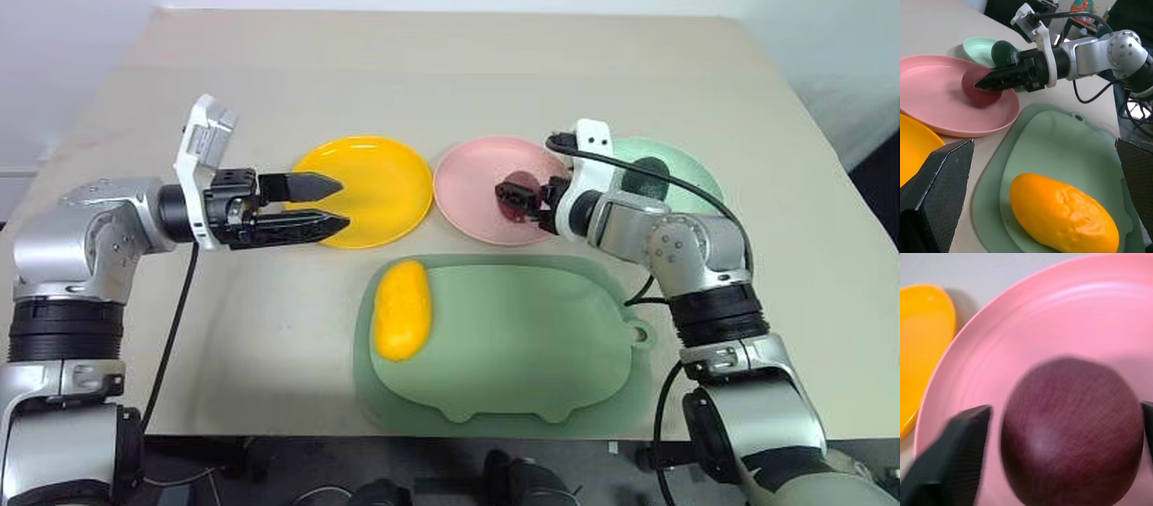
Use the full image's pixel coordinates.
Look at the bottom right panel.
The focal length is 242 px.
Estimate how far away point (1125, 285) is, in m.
0.153
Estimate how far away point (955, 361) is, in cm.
17.7
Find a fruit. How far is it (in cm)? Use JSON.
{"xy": [1072, 445], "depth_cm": 7.3}
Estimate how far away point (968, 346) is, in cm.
18.1
